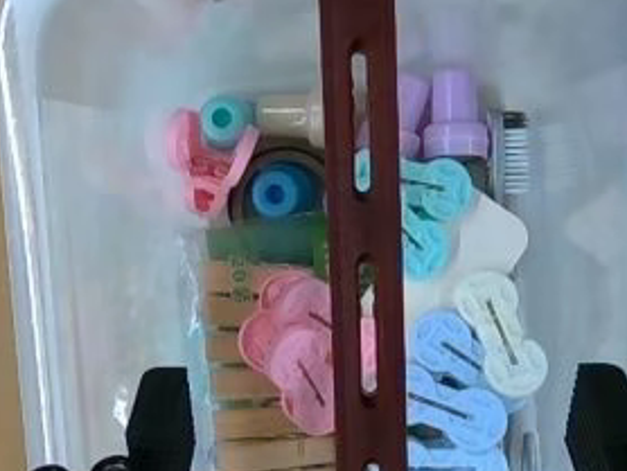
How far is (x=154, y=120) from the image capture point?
359 millimetres

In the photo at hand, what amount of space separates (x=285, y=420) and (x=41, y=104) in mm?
166

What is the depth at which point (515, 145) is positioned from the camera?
1.220 feet

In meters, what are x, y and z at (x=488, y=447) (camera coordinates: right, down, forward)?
(0.068, 0.083, 0.341)

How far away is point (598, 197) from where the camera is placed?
360 mm

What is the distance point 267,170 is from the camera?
0.36 m

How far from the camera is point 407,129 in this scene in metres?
0.37

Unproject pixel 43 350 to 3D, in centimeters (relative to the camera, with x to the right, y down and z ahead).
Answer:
(-7.5, 3.2, 24.5)

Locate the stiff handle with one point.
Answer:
(355, 100)

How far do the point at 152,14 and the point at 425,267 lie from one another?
14.4 centimetres

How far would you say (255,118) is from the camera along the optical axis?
370 mm

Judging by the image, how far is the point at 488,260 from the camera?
362 mm

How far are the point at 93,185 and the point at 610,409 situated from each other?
216 mm

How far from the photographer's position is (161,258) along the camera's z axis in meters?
0.37

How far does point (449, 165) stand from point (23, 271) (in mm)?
181
